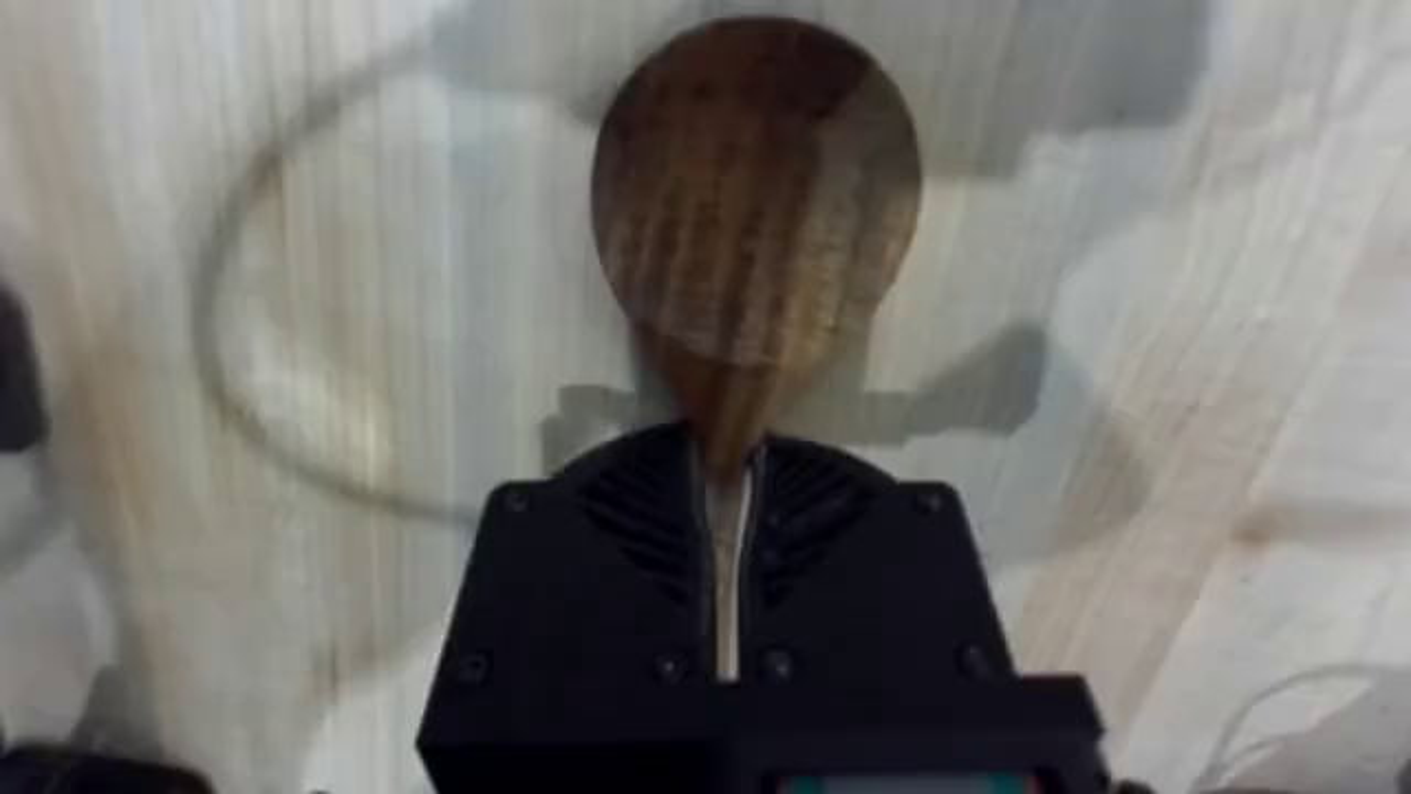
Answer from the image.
width of the brown wooden spoon	8 centimetres
the brown wooden spoon distance to camera	18 centimetres
